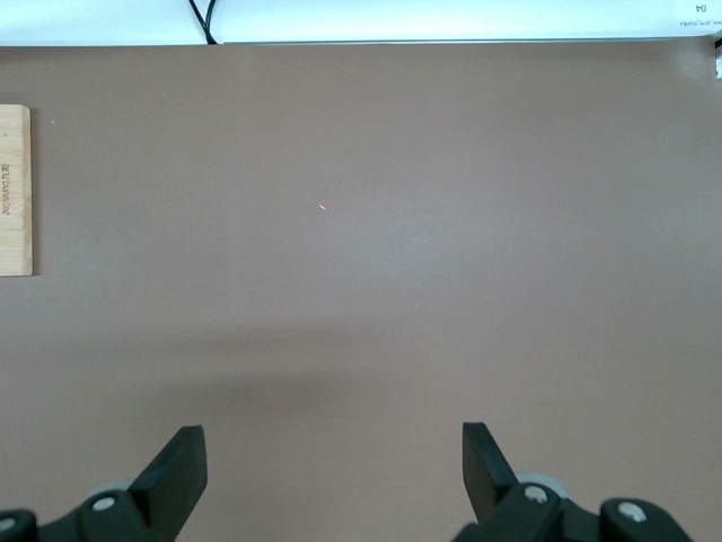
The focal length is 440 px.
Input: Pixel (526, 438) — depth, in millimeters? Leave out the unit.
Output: 637
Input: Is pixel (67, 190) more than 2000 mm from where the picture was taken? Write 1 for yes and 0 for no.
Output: 0
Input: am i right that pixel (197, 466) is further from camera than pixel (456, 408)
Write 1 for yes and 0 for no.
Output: 0
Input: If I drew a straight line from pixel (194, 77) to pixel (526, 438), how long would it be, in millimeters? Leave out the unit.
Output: 715
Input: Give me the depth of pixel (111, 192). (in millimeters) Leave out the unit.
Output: 623
